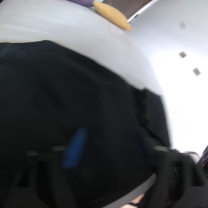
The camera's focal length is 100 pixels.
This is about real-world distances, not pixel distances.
Any idea how far the spot at [171, 64] is from the spot at [178, 67]? Answer: ~0.15 meters
closest to cam between the spot at [155, 44] and the spot at [177, 87]? Answer: The spot at [177, 87]
Measure how far the spot at [172, 44] and the spot at [170, 50] are from each other. Answer: ~0.15 meters
Quick one: depth of the spot at [178, 67]? Answer: ~1.18 meters
